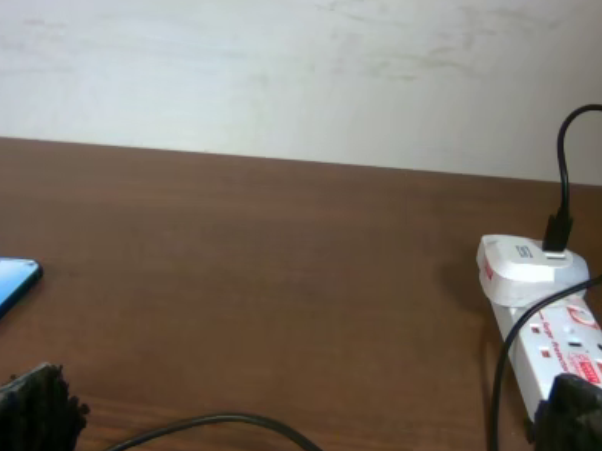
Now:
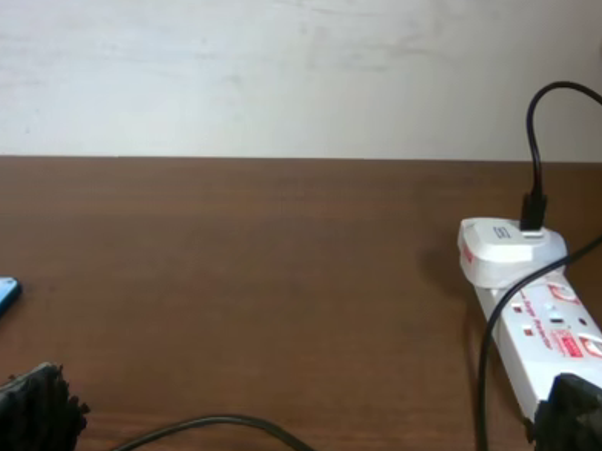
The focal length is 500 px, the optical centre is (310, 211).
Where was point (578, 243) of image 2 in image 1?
[601, 267]
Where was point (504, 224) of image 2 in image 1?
[527, 243]
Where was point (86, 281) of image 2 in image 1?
[105, 269]
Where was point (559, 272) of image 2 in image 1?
[580, 295]
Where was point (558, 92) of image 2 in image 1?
[591, 115]
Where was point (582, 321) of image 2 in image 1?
[601, 347]
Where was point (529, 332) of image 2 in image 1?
[546, 353]
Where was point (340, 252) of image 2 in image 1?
[358, 259]
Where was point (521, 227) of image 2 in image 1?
[544, 248]
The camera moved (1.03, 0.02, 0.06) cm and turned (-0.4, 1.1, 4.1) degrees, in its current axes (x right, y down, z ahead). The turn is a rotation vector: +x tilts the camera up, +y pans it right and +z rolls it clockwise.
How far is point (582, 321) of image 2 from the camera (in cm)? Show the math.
Match in image 1: (601, 347)
Lens distortion: small
Corrected for the turn = (601, 347) rotated by (0.4, -1.1, -4.1) degrees = (597, 321)
Disparity in x = 597 - 582 = 15 px
Pixels from centre = 597 - 310 = 287 px
Depth = (focal length × move right - pixels from centre × move ahead) / disparity = (500 × 1.03 - 287 × 0.06) / 15 = (515 - 17.22) / 15 = 497.78 / 15 = 33.2 cm
